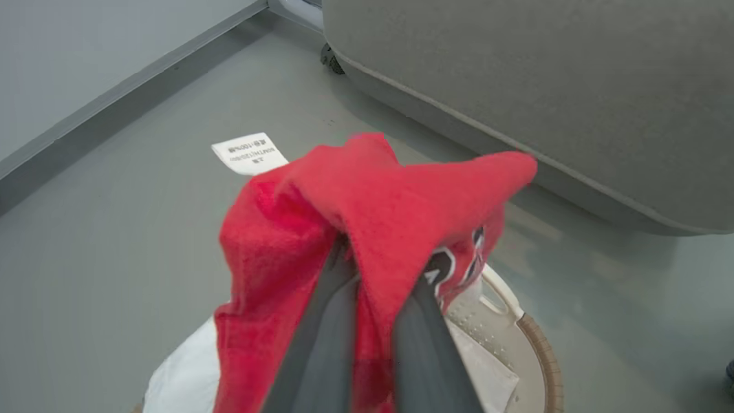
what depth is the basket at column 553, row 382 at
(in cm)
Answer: Around 24.8 cm.
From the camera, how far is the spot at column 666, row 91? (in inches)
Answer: Around 10.7 in.
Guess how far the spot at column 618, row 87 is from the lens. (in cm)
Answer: Around 29.1 cm.
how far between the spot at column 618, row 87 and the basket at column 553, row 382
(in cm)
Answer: Around 25.4 cm.
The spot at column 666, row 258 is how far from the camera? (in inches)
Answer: Around 18.1 in.
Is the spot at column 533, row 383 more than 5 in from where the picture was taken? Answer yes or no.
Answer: Yes.
